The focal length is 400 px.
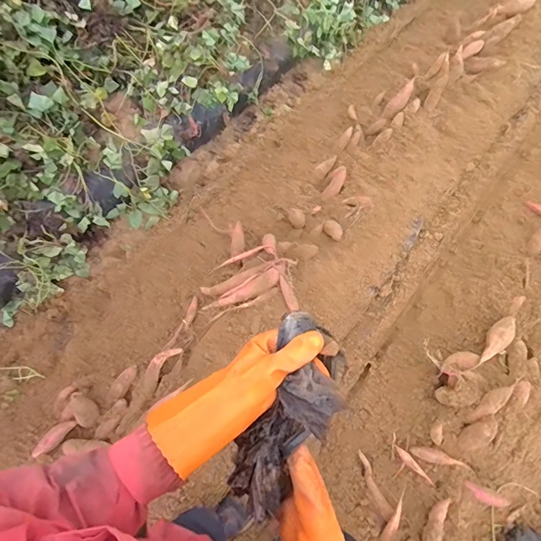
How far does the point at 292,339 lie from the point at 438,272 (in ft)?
4.47

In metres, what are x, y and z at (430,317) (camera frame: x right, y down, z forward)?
(0.624, 0.183, 1.554)

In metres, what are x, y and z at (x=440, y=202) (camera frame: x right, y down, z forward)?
(0.735, -0.294, 1.720)

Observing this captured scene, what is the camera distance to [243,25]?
5.948ft

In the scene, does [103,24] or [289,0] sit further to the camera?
[289,0]

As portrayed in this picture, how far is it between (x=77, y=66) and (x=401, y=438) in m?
1.82

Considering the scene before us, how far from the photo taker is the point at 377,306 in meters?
1.53

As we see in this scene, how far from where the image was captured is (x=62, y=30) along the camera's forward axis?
1513 mm

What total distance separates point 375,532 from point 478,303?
870mm

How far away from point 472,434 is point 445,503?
0.22 m

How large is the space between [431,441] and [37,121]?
66.84 inches

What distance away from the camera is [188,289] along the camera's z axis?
141.7cm

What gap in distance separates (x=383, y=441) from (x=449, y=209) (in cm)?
100.8

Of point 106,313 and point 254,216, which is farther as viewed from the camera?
point 254,216

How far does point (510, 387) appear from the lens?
4.073 feet

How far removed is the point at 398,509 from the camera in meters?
1.20

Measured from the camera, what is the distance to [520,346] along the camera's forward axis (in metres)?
1.41

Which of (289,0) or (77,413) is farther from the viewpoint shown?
(289,0)

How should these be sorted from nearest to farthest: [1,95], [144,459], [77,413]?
[144,459] → [77,413] → [1,95]

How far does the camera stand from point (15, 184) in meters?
1.31

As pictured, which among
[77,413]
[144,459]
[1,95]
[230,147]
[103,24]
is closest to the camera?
[144,459]

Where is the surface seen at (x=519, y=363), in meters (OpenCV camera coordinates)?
(0.847, 0.318, 1.354)

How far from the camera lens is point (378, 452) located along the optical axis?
1310 millimetres
